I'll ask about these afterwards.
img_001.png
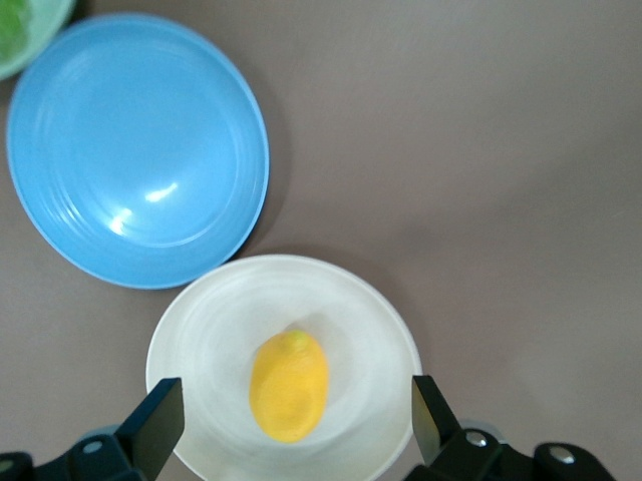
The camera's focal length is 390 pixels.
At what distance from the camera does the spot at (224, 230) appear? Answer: Looks like 11.9 inches.
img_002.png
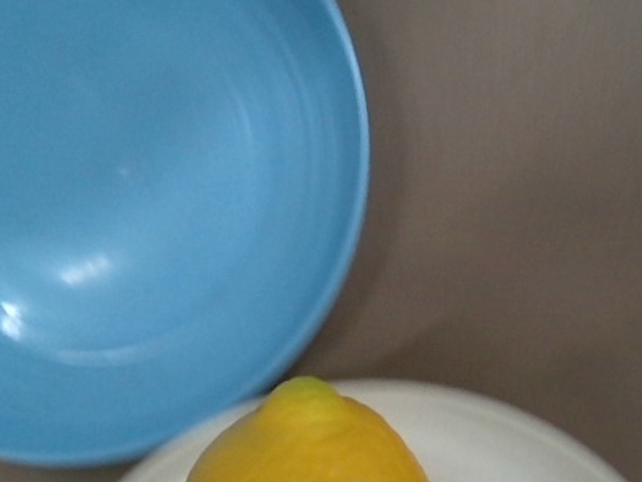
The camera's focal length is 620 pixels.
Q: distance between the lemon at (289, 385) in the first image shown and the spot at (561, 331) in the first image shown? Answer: Around 8.9 inches, point to point.
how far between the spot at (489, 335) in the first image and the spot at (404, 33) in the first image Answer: I get 9.8 inches.
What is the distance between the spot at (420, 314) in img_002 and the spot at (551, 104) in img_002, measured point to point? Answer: About 3.4 inches, straight-line.
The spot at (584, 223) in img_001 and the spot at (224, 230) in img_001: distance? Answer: Looks like 11.1 inches.
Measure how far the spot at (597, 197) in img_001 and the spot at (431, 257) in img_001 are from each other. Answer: 5.3 inches or so.
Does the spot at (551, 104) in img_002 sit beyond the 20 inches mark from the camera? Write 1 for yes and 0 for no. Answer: 0
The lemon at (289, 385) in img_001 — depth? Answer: Roughly 11.0 inches from the viewpoint.
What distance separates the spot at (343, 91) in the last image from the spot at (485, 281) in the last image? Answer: Estimated: 3.2 inches.
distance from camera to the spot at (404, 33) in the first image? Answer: 11.1 inches from the camera.
